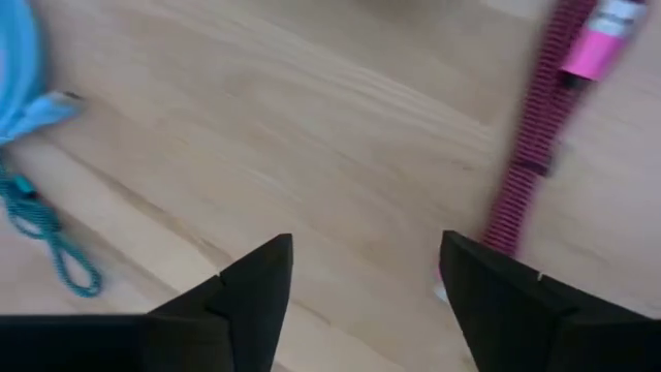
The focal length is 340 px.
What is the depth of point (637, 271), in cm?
15.6
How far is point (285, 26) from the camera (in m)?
0.187
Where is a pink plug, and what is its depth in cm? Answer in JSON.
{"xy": [609, 27], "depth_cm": 13.2}
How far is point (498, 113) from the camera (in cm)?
16.3
